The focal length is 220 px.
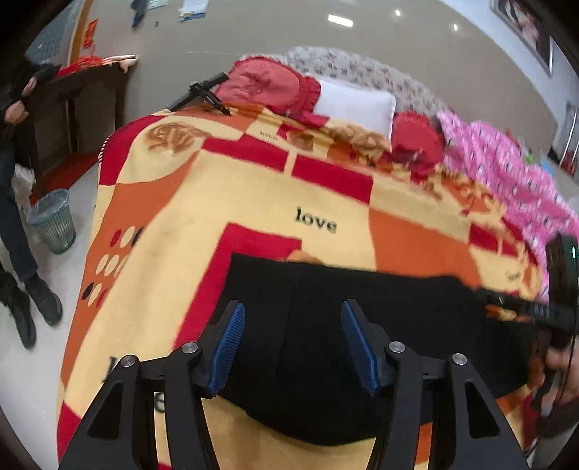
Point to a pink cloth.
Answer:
(507,170)

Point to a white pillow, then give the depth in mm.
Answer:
(355, 105), 728 mm

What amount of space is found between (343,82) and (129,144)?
82.8 cm

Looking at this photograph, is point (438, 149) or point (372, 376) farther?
point (438, 149)

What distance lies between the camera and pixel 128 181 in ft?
1.194

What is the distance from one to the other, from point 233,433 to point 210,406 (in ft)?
0.087

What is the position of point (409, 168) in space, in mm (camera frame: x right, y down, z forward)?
(466, -317, 777)

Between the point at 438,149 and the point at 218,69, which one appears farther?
the point at 218,69

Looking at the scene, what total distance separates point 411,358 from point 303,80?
932 millimetres

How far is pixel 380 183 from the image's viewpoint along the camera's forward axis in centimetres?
33.3

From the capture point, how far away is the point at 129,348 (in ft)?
0.434

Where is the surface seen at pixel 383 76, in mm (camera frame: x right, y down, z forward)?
(414, -778, 739)

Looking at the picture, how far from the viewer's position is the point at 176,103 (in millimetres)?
573

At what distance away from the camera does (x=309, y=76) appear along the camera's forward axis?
28.22 inches

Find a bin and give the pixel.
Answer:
(54, 220)

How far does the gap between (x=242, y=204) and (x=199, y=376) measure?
24.0 cm

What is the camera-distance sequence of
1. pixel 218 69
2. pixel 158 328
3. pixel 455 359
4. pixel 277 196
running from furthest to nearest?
pixel 218 69 > pixel 277 196 > pixel 158 328 > pixel 455 359

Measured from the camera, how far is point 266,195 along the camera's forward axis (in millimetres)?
297

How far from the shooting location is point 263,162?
31.1 cm

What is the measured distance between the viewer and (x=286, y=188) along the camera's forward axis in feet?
1.016

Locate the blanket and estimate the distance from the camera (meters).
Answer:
(326, 188), 0.322 meters
